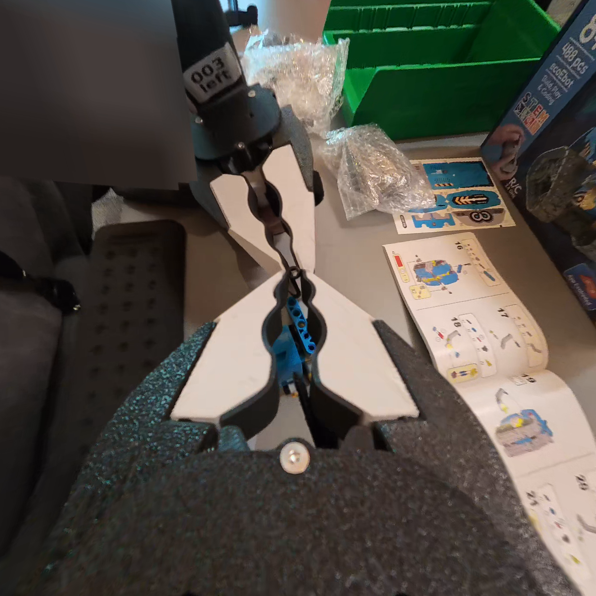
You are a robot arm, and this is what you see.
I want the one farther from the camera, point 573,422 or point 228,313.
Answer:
Point 573,422.
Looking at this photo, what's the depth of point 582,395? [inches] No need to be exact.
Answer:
~11 inches.
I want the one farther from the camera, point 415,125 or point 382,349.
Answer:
Point 415,125.
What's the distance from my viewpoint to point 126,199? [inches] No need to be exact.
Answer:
~13 inches.
